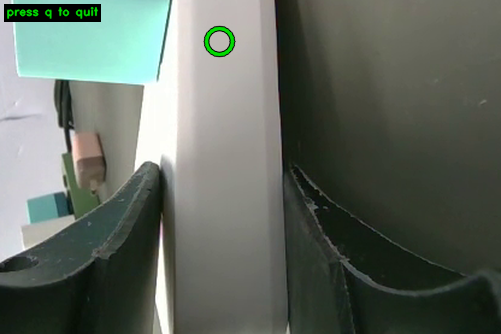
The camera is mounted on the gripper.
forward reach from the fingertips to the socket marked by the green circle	1.7 cm
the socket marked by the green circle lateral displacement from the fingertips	0.1 cm left
